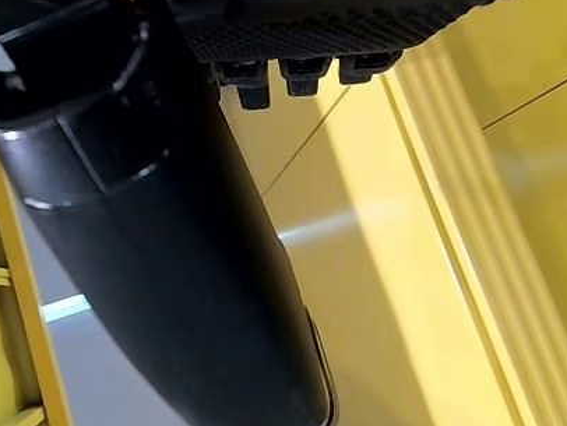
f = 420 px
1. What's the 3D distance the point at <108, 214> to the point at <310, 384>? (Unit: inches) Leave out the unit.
2.3
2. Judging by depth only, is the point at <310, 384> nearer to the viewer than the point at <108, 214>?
No
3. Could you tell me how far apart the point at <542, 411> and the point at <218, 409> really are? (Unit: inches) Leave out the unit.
11.4
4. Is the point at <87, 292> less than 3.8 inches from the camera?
Yes
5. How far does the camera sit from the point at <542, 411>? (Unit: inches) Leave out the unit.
11.5
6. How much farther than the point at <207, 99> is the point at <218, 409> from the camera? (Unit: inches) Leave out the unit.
0.9
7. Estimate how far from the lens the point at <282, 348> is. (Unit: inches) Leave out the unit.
3.3
